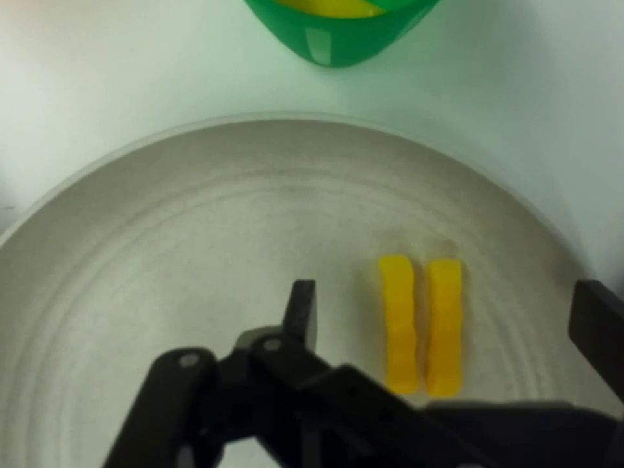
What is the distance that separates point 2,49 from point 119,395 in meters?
0.139

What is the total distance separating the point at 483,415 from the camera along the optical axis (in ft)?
0.302

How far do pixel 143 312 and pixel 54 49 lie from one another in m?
0.106

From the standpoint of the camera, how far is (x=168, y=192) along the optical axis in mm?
179

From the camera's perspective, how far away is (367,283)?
184 mm

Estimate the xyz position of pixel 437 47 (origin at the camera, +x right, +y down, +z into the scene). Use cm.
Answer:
(5.0, -7.4, 18.6)

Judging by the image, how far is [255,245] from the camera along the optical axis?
185 millimetres

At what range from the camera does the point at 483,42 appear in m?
0.185

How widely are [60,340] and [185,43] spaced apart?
12.2 cm

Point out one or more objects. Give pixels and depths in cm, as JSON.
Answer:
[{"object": "parallel chip", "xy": [445, 328], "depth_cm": 17.2}]

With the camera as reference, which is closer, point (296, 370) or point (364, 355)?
point (296, 370)

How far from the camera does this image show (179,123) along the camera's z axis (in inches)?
7.49

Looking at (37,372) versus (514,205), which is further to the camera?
(37,372)

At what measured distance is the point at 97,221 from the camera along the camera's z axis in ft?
0.581

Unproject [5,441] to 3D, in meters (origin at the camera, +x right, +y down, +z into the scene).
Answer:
(-0.112, 0.076, 0.185)

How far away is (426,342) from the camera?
0.584 ft

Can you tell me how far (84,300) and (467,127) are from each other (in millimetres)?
161
